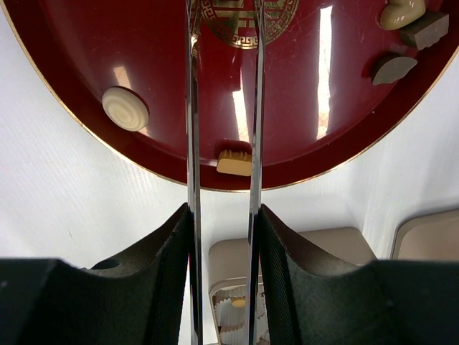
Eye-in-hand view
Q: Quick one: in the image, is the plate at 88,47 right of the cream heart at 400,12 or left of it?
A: left
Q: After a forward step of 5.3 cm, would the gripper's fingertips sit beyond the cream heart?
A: no
